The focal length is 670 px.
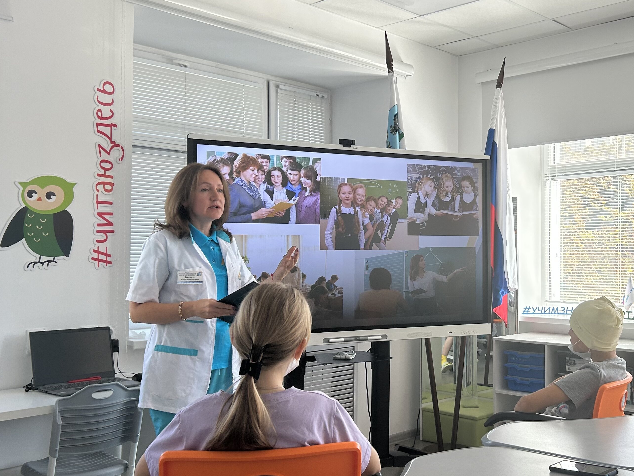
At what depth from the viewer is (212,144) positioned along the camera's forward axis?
321 centimetres

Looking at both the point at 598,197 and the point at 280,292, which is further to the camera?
the point at 598,197

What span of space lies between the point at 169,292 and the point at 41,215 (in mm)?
927

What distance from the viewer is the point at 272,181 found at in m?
3.32

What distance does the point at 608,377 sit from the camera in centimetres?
253

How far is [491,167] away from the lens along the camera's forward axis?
179 inches

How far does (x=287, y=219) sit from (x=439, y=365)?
2.02 meters

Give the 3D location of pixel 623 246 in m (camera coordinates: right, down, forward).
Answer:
(2.14, 0.06, 4.57)

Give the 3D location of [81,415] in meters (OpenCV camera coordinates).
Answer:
(-0.92, 0.69, 2.68)

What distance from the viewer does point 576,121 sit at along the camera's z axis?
14.7 feet

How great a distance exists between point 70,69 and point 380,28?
2189 millimetres

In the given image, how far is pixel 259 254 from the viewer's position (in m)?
3.27

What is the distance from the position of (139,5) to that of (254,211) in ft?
3.88

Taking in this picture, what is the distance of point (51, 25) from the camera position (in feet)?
10.3

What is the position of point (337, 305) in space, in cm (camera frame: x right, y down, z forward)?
(11, 35, 343)

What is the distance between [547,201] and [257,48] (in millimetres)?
2477

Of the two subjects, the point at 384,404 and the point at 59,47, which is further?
the point at 384,404

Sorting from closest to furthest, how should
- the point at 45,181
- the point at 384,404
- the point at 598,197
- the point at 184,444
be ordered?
the point at 184,444 → the point at 45,181 → the point at 384,404 → the point at 598,197

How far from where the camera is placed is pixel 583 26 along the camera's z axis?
437 centimetres

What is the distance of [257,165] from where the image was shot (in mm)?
3297

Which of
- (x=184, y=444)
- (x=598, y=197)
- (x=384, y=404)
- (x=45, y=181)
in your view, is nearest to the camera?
(x=184, y=444)

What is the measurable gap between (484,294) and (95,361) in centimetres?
207
